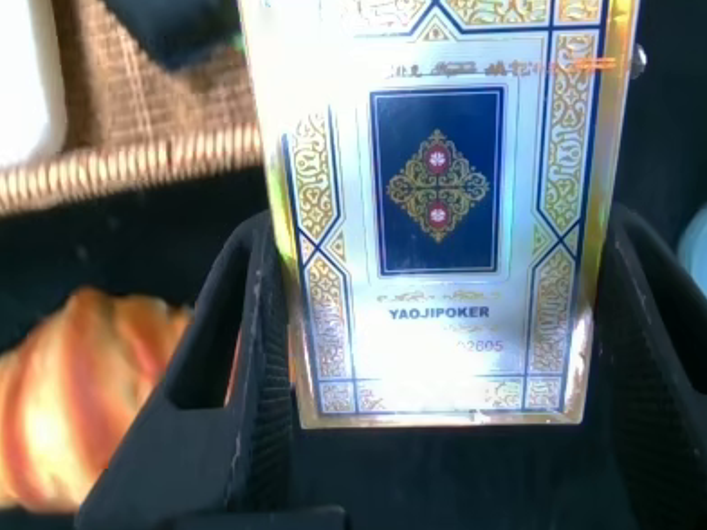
- spatial distance the card box at pixel [439, 191] to the point at [401, 397]: 4.4cm
- the point at [401, 397] depth from viewpoint: 11.6cm
- camera-to-card box at pixel [439, 191] distance: 9.5cm
- camera-to-point at [47, 213] distance: 23.6cm
- spatial distance the point at [87, 332] to the point at [65, 211]: 6.0cm
- camera range to the point at [87, 332]: 20.4cm
- the point at [65, 211] camera distance: 23.7cm
- estimated depth of the point at [150, 184]: 23.6cm
